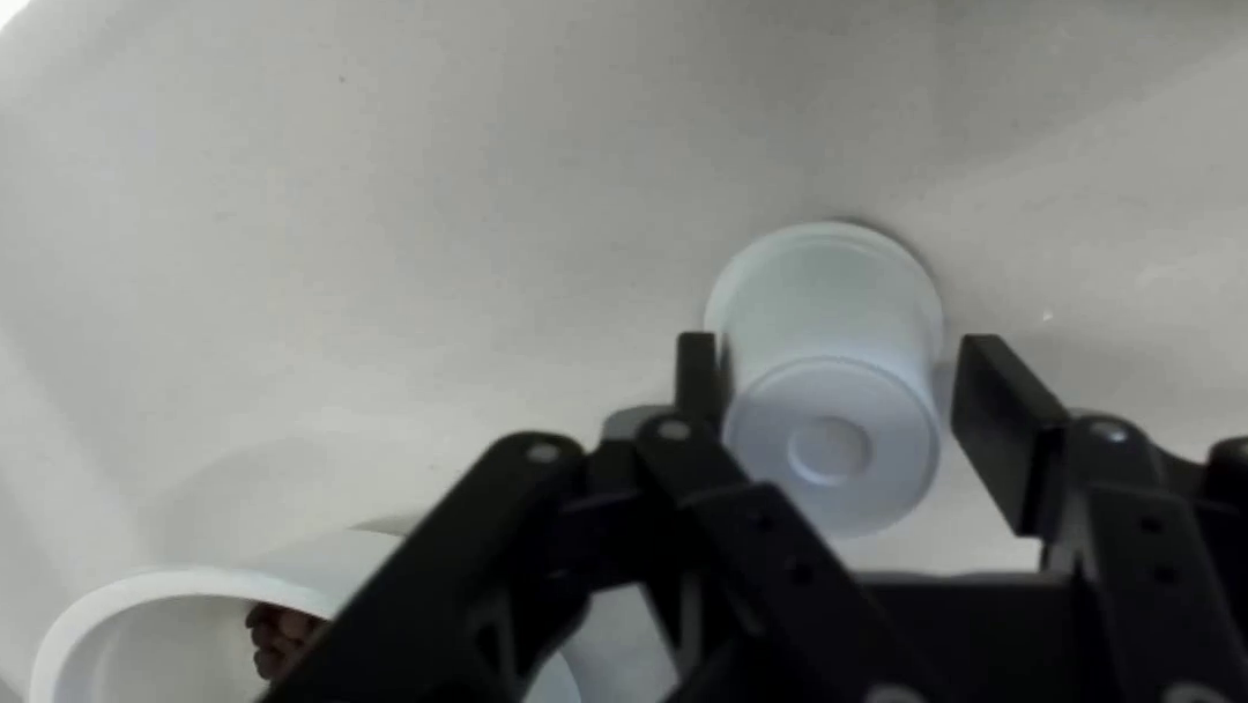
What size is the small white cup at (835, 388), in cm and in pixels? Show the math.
Physical span ≈ 6.1 cm
Opposite edges: (808, 224), (859, 535)
Span in the image = sqrt((859 - 808)^2 + (535 - 224)^2) = 315 px
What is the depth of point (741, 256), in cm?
17.9
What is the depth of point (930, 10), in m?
0.156
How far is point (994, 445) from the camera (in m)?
0.148
